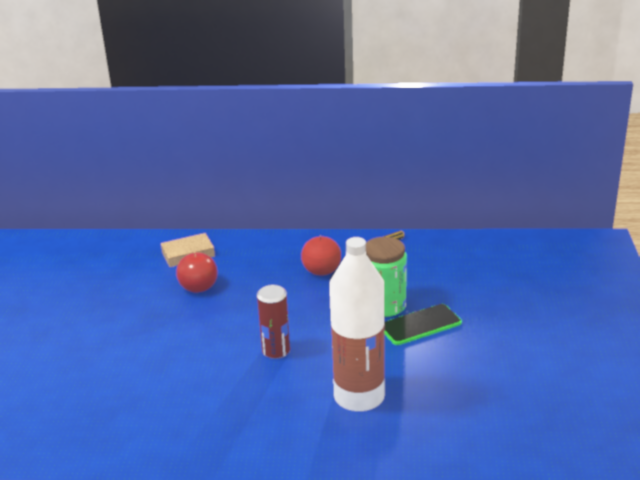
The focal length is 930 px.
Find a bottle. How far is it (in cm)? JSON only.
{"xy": [357, 330], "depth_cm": 150.1}
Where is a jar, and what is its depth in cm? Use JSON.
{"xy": [390, 270], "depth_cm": 175.9}
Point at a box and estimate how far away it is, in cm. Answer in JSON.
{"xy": [186, 247], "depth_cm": 202.7}
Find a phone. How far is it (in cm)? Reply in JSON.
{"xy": [420, 324], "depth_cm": 178.1}
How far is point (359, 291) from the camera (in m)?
1.47
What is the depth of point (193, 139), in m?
2.20
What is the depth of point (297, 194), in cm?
226.1
